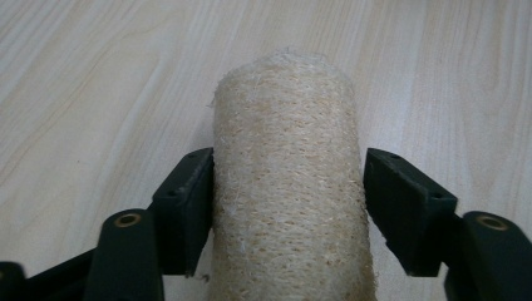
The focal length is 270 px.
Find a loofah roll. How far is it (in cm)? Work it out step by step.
Position in the image: (290, 253)
Edge pixels: (216, 177), (360, 177)
Apparent size = 360 − 216 = 144 px
Actual size ≈ 3.7 cm
Distance = focal length × actual size ÷ apparent size = 270 × 3.7 ÷ 144 = 6.9 cm
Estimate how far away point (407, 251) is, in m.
0.071
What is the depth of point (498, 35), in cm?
14.2
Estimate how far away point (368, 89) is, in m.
0.132
